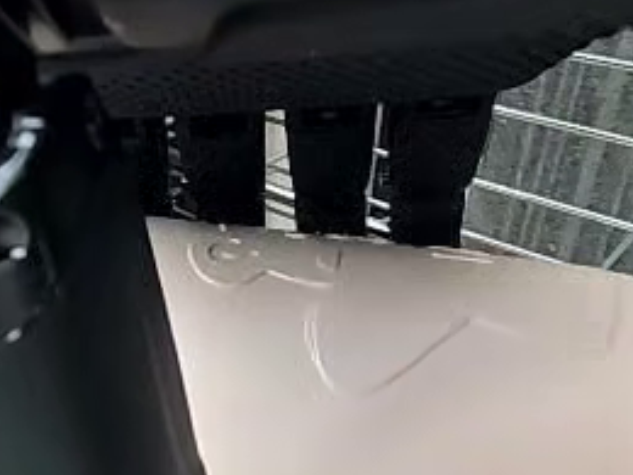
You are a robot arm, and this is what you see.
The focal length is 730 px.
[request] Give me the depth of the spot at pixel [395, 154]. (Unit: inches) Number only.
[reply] 5.1
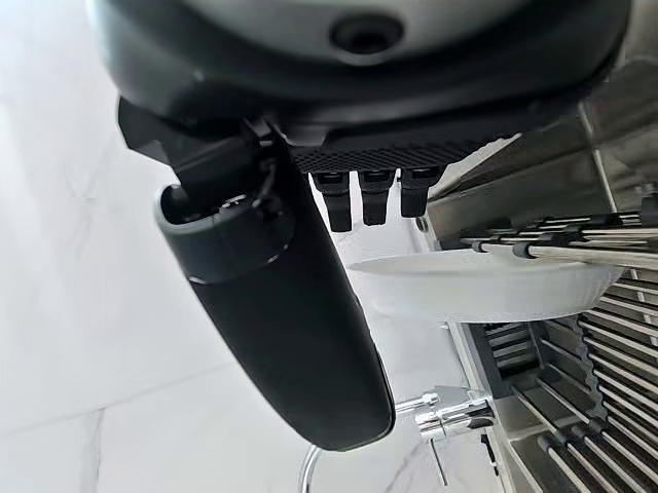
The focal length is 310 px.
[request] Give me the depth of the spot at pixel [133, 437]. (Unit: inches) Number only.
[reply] 22.7
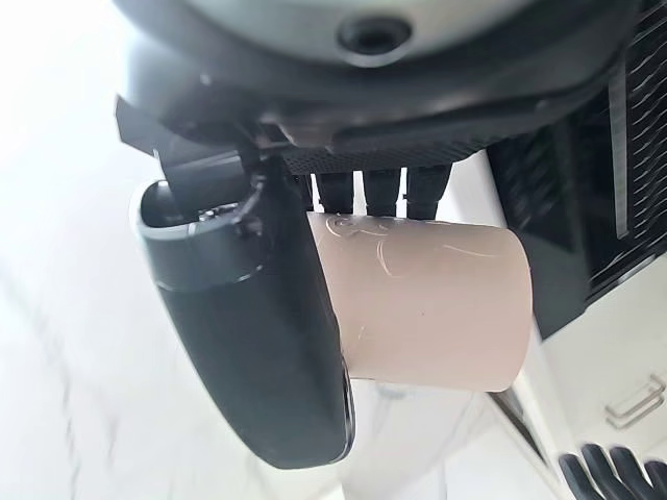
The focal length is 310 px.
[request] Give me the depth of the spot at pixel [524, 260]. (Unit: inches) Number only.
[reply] 4.5
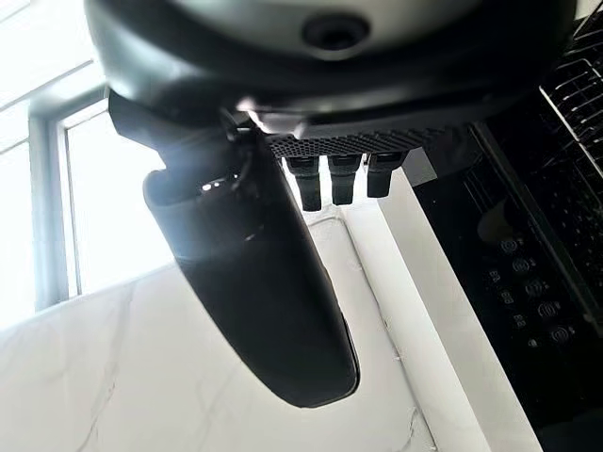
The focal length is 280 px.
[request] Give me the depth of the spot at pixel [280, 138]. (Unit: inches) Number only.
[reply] 3.1
